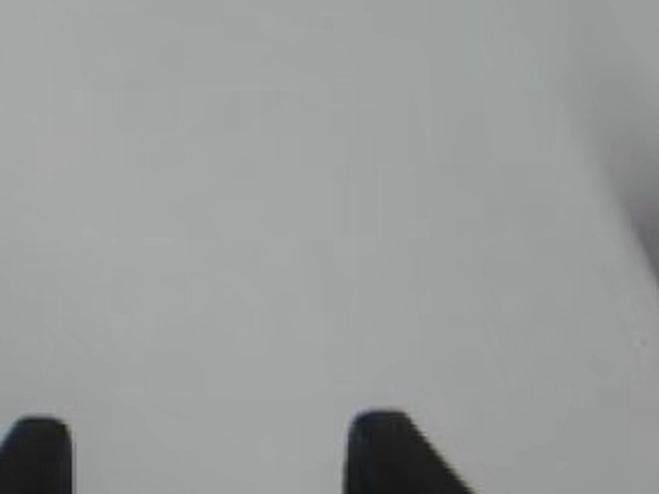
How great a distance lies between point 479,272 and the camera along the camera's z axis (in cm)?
40.8

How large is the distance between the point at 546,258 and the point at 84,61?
0.646ft

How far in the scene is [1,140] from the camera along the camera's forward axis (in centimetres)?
41.7

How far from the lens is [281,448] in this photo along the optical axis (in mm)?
347

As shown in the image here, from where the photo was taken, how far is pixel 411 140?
0.451 m

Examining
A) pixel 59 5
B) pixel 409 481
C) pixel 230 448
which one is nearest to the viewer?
pixel 409 481

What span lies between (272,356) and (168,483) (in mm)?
57

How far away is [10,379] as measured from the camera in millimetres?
347

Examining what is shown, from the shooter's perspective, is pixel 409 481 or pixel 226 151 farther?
pixel 226 151

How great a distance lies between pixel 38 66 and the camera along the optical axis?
0.449 m

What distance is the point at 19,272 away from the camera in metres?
0.376

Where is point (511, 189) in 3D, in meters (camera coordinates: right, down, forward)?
(0.068, -0.022, 0.439)

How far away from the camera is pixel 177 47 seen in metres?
0.470

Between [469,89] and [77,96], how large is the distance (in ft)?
0.530

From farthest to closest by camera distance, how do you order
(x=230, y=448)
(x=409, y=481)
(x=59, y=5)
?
(x=59, y=5), (x=230, y=448), (x=409, y=481)

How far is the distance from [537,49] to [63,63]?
0.204 metres

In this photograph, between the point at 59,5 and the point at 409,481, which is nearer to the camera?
the point at 409,481

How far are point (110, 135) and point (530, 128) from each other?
0.167 metres

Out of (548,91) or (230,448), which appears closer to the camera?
(230,448)

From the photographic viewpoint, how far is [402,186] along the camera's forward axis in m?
0.432

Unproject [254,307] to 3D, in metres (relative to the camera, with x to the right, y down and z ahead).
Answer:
(-0.025, 0.020, 0.381)

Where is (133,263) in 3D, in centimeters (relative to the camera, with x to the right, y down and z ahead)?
(-6.7, 0.6, 38.6)

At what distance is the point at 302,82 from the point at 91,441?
0.623ft
